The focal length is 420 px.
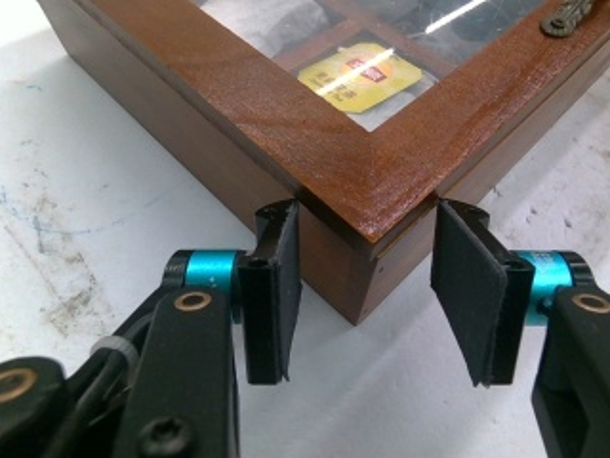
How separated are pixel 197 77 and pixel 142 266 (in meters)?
0.070

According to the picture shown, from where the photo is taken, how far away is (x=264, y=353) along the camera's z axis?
80 millimetres

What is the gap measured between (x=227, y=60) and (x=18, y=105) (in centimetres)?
12.6

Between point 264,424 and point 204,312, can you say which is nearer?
point 204,312

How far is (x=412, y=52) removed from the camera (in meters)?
0.134

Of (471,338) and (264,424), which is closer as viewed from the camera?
(471,338)

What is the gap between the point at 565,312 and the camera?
6.5cm

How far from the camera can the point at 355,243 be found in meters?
0.100

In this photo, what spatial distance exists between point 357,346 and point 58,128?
156 mm

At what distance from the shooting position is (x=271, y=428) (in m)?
0.123

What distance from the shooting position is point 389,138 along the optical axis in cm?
10.9

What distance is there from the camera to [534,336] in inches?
5.08

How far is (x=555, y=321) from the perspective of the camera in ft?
0.219

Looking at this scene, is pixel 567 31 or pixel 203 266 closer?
pixel 203 266

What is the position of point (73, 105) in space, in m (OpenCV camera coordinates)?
(-0.104, -0.055, 0.193)

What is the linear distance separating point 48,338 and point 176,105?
8.6 cm

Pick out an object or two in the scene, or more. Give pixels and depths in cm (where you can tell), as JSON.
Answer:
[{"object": "small brass clasp", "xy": [570, 16]}, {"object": "wooden box", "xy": [376, 180], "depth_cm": 10.2}, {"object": "yellow sachet", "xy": [361, 77], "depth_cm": 12.6}]

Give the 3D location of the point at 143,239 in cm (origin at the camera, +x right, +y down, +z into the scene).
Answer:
(-5.9, 0.4, 15.6)
